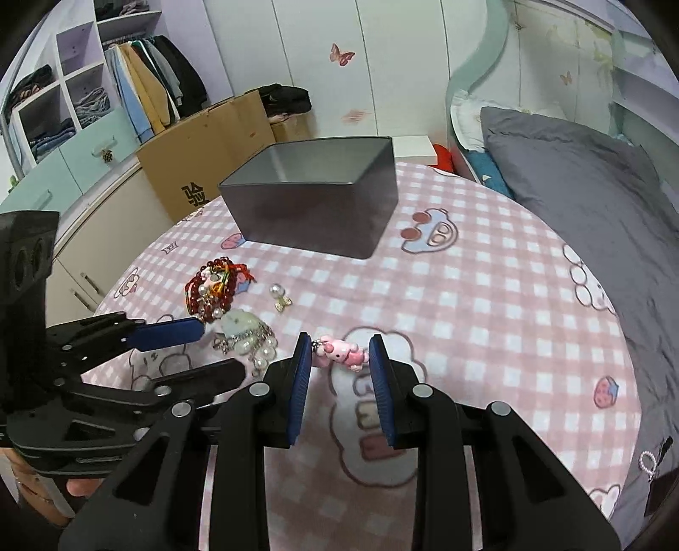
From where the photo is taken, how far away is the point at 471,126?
3.032 feet

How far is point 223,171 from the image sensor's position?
29.71 inches

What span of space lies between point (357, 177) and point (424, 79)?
1267 mm

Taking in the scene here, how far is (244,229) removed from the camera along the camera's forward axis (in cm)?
24.9

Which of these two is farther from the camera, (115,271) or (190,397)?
(115,271)

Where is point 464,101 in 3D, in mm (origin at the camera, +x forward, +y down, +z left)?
(957, -844, -607)

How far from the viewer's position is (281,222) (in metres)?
0.215

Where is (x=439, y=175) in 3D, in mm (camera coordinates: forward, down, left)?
(279, -119, -120)

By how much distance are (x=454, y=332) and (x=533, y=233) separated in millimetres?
136

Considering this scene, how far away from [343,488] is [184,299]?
21.1cm

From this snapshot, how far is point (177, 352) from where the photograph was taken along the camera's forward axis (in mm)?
180

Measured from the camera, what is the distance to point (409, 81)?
3.250 feet

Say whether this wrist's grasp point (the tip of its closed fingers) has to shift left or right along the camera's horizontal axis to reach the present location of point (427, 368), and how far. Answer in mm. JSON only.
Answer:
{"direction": "right", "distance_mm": 50}

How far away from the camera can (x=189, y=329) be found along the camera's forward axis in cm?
16.2

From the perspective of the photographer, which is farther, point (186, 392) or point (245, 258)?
point (245, 258)

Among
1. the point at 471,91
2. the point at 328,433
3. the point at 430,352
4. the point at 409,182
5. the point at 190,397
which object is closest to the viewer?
the point at 190,397

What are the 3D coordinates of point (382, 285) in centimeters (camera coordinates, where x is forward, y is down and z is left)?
(18.7, 0.7, -3.1)

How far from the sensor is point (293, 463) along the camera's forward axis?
0.375 feet

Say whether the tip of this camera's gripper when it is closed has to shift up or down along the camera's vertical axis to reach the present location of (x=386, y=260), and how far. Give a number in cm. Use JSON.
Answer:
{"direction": "up", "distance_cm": 4.8}

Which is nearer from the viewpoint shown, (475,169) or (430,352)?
(430,352)

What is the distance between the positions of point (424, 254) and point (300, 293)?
10.1cm

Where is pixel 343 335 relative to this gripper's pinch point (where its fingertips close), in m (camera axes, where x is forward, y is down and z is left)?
(0.036, 0.002, -0.002)

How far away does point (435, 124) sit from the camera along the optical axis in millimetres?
1140

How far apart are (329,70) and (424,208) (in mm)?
1234

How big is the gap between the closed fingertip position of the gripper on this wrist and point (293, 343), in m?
0.050

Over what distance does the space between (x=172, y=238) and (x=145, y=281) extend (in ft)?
0.255

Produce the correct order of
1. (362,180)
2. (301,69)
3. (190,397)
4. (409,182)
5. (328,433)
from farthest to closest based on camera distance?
(301,69) → (409,182) → (362,180) → (328,433) → (190,397)
